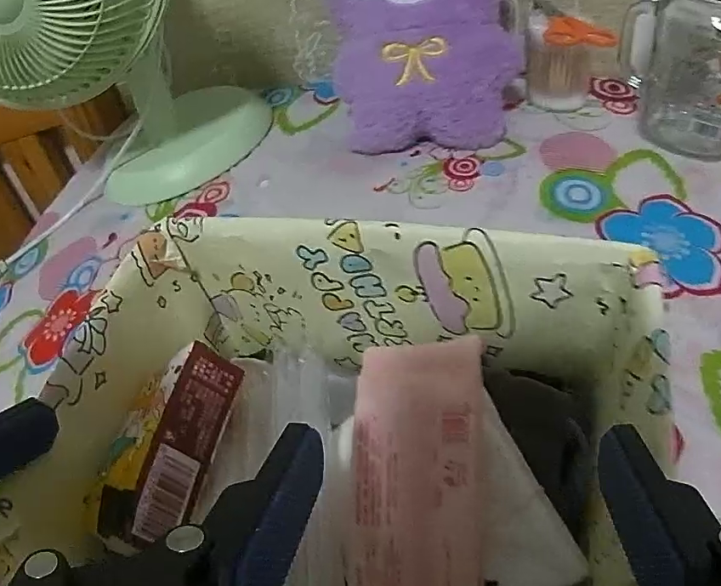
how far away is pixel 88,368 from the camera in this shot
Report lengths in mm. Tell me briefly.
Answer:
It's roughly 174 millimetres from the lens.
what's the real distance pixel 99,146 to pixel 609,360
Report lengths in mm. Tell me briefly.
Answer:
Straight line: 559 millimetres.
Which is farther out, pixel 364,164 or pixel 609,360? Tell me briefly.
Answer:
Probably pixel 364,164.
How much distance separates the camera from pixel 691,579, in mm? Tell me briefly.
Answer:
60 millimetres, roughly.
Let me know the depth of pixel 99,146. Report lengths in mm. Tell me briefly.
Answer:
523 millimetres or so.
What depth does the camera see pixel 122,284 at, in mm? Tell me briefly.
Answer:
Its depth is about 191 millimetres.
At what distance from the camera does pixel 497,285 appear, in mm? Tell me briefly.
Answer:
Estimated at 172 millimetres.
